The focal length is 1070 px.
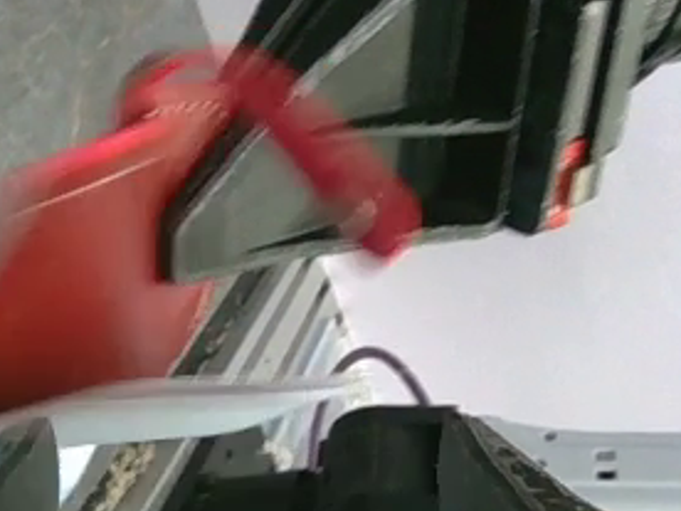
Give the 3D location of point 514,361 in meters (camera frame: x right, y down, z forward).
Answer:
(0.131, 0.082, 0.828)

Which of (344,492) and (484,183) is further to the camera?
(344,492)

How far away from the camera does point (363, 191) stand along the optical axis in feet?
0.722

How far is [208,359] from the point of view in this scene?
24.38 inches

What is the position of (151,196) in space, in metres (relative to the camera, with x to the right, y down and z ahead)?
(-0.034, -0.010, 0.189)

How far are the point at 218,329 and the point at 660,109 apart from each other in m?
0.320

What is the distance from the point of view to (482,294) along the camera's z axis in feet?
2.656

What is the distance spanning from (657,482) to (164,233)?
1.125 feet

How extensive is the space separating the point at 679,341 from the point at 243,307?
1.064 feet

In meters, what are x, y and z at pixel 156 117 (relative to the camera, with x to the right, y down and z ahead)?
(-0.032, -0.024, 0.184)

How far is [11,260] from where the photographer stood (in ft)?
0.566

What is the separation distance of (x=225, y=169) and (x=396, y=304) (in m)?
0.647

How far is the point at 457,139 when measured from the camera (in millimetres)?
233

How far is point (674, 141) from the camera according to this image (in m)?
0.719

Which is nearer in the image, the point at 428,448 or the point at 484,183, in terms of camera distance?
the point at 484,183

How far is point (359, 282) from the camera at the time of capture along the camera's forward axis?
32.83 inches

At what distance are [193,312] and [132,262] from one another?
2.5 cm

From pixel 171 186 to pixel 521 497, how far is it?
102mm

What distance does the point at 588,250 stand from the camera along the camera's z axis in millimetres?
772

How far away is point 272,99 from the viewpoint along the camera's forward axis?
0.650 feet
